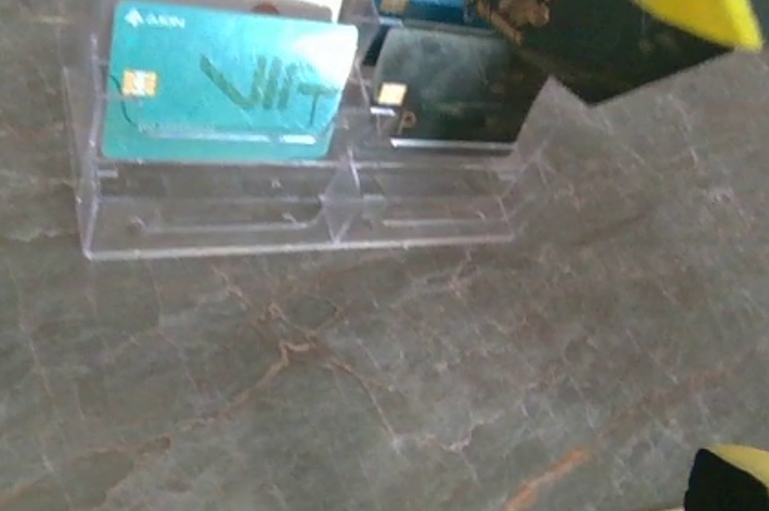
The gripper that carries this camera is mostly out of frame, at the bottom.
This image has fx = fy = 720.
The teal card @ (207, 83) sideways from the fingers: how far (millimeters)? left by 43
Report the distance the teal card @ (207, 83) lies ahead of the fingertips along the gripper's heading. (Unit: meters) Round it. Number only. 0.17
